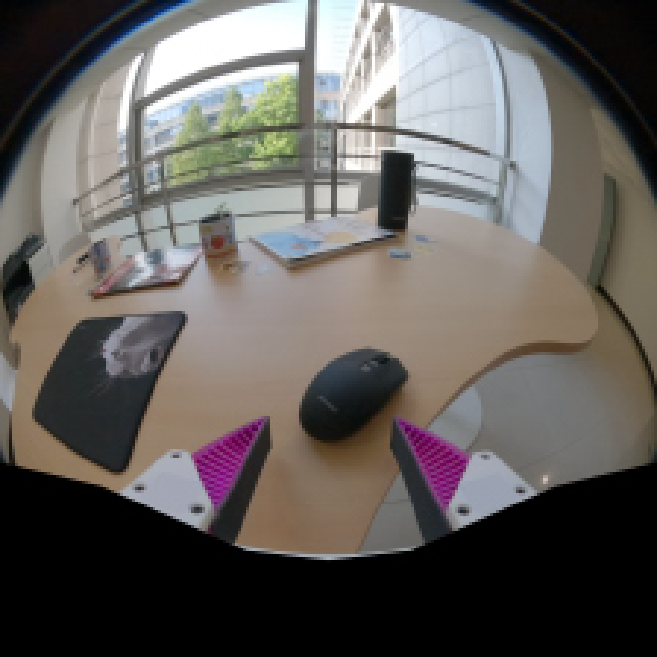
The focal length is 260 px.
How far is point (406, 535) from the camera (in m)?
0.70
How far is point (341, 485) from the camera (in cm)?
16.8
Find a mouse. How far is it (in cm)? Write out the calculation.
Pixel: (353, 385)
Edges: (324, 367), (372, 415)
Span in the image = sqrt((372 - 324)**2 + (415 - 367)**2) = 68 px
Actual span ~ 5.7 cm
Distance = focal length * actual span / span in the image = 260 * 5.7 / 68 = 21.8 cm
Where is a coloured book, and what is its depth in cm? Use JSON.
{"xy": [303, 241], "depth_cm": 49.7}
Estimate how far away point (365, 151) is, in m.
1.41
